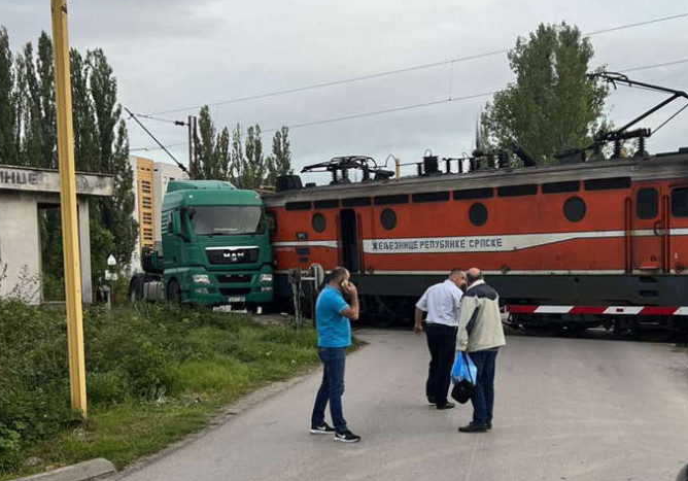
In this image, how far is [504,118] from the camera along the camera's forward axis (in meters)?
38.4

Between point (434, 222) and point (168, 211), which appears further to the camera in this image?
point (168, 211)

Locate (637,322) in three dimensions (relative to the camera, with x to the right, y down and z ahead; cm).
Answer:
(643, 181, 1671)

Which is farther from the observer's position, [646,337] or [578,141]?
[578,141]

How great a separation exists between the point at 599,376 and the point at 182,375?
6496mm

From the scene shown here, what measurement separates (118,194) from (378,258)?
22006 mm

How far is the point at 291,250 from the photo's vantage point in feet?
74.0

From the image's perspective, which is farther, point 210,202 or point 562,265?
point 210,202

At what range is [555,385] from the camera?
1127cm

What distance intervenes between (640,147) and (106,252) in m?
24.2

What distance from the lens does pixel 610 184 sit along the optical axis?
1609 cm

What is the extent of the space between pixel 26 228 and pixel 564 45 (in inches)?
1065

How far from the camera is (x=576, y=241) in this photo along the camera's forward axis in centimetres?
1661

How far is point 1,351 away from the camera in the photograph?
409 inches

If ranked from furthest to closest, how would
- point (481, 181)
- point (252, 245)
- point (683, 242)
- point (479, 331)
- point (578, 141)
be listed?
point (578, 141)
point (252, 245)
point (481, 181)
point (683, 242)
point (479, 331)

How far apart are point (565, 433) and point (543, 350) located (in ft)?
24.3

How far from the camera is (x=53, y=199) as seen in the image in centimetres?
2398

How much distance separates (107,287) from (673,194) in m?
22.2

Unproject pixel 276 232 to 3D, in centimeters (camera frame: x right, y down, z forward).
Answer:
(-200, -24, 2308)

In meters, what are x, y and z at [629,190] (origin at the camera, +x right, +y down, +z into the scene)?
(5.93, -1.05, 15.84)

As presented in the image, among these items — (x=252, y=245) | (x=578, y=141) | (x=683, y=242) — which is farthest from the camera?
(x=578, y=141)

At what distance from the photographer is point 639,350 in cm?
1518

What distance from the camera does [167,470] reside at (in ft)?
24.3
